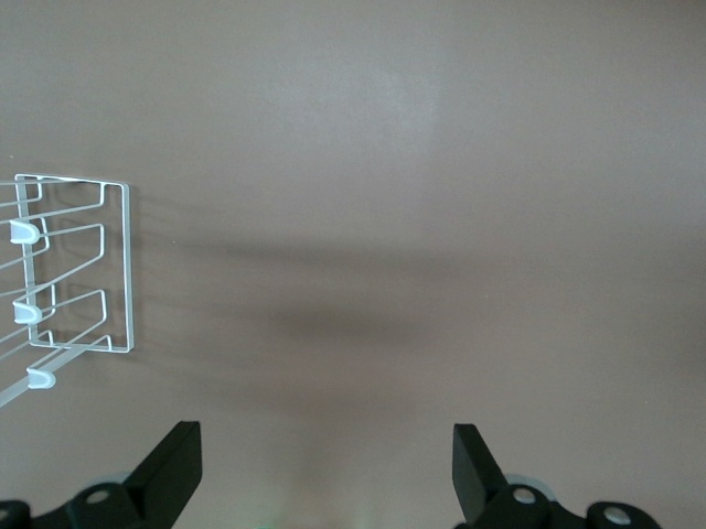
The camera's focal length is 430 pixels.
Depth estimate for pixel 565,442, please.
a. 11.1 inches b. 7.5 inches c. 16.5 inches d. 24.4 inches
d
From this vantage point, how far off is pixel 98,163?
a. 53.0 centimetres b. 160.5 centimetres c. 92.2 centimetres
a
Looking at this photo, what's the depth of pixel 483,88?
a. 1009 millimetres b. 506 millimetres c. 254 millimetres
b
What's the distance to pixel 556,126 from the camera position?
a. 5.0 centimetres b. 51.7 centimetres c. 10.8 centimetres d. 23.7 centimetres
b
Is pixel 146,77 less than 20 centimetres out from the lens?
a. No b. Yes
a
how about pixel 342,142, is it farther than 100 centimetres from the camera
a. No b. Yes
a
